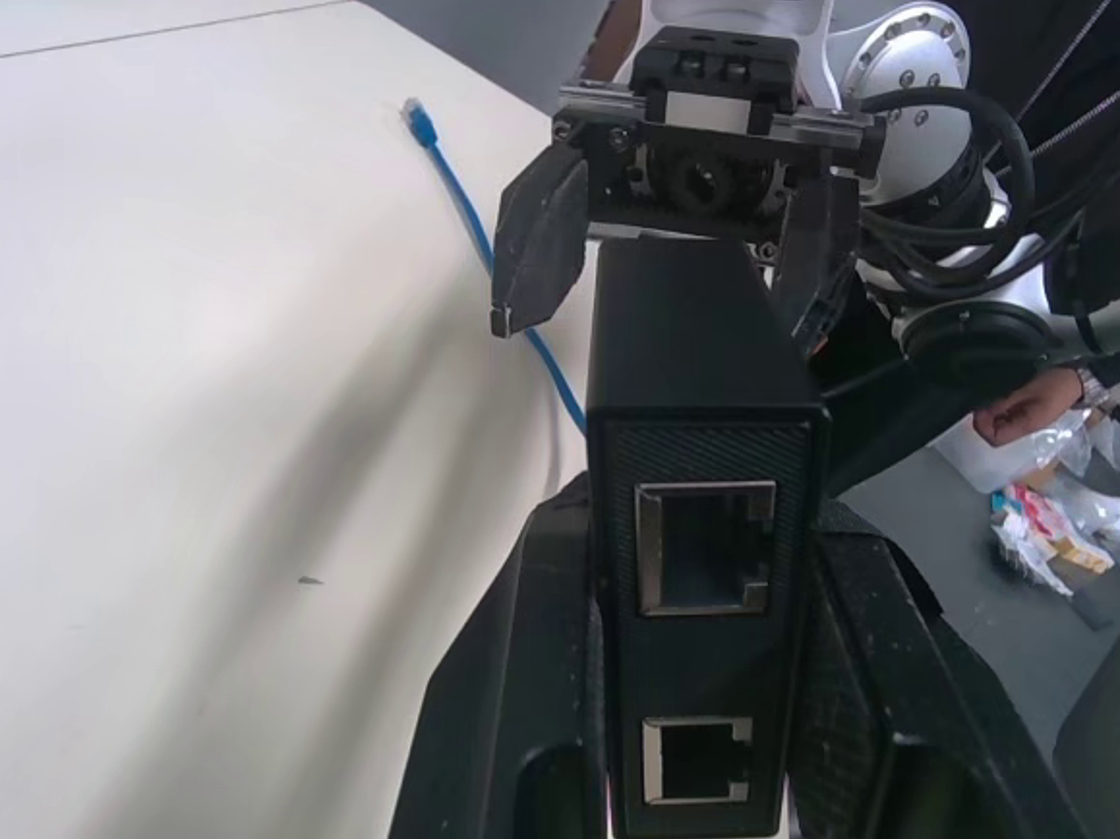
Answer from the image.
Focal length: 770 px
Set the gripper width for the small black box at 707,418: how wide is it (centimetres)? I'd say 2.0 centimetres.
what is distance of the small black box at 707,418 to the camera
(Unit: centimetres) I'd estimate 6.7 centimetres.
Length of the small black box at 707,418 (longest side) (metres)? Roughly 0.075 metres.
